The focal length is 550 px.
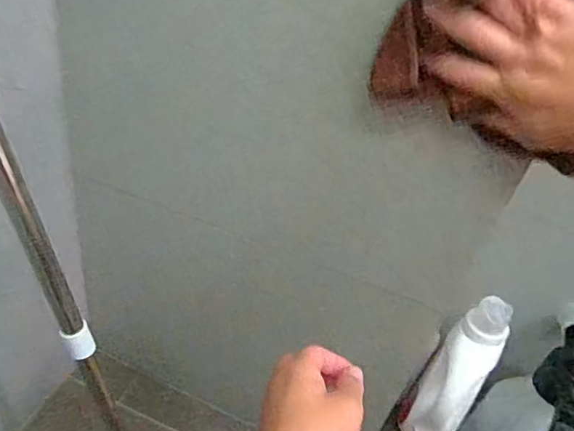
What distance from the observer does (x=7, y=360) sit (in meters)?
0.735

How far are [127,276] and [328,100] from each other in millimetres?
473

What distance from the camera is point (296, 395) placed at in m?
0.378

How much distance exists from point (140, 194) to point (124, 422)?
0.365 m

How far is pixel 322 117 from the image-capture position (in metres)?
0.564

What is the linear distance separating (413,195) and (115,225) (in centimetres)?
45.7

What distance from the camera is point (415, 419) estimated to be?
86.7cm

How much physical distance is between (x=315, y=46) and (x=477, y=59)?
0.487ft

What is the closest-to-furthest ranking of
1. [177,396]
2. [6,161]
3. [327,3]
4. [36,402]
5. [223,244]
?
[6,161], [327,3], [223,244], [36,402], [177,396]

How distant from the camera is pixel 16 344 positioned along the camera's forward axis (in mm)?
749

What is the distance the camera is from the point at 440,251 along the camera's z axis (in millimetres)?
597

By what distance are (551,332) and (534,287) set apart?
72 mm

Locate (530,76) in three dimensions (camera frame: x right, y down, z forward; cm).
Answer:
(17.8, -10.1, 43.6)

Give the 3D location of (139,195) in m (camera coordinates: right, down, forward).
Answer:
(-0.200, -0.028, 0.726)

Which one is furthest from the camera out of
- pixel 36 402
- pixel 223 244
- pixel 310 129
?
pixel 36 402

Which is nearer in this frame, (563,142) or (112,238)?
(563,142)

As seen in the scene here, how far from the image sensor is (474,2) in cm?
43.1

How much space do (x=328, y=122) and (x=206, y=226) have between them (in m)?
0.231

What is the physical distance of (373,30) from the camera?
50.5 cm

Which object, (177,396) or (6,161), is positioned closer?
(6,161)

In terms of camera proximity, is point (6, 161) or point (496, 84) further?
point (496, 84)

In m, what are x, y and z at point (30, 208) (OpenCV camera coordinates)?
(-0.199, -0.006, 0.404)

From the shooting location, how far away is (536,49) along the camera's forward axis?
42.8cm
